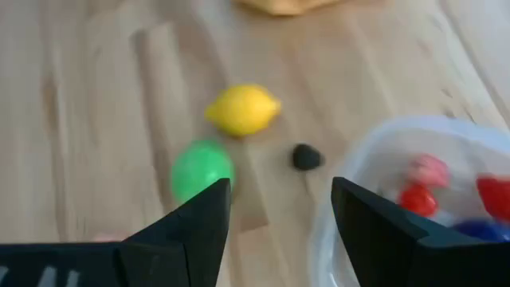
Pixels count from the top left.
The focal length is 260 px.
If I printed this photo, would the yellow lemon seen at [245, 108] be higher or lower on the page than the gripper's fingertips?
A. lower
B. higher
B
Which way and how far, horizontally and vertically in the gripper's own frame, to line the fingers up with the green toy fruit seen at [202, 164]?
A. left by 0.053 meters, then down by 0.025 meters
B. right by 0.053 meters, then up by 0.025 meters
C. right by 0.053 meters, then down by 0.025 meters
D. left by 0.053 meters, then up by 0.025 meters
A
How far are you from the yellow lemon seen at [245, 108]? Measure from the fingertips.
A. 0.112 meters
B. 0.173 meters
A
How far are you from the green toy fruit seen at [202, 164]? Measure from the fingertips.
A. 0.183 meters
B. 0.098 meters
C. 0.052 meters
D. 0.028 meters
B
